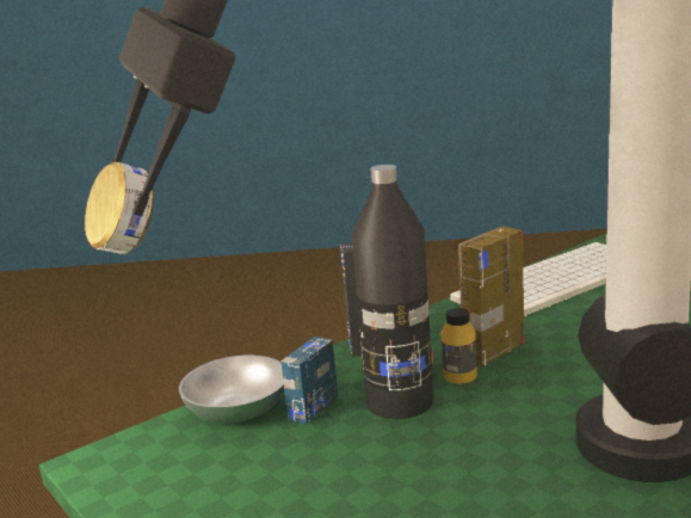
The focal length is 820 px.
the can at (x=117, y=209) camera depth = 76 cm
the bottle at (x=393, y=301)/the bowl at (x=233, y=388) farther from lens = the bowl
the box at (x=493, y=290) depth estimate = 112 cm
